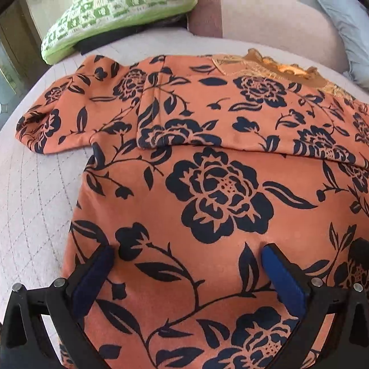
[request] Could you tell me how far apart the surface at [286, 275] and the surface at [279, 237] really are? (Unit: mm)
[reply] 46 mm
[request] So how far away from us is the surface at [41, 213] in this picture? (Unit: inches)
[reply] 6 in
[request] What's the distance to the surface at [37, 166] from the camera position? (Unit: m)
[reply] 0.19 m
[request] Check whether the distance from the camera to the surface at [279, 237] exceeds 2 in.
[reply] yes
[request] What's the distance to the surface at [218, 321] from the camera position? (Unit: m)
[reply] 0.10 m
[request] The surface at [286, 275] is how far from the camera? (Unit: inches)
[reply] 3 in
